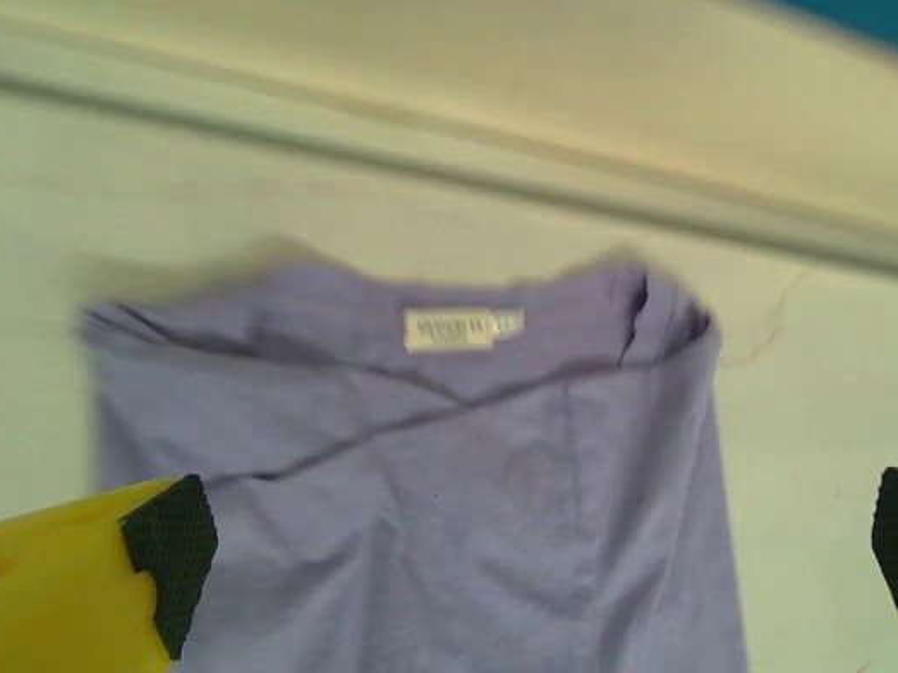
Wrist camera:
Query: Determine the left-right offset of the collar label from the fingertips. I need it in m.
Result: left 0.03 metres
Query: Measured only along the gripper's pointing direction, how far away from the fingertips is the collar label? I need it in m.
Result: ~0.19 metres
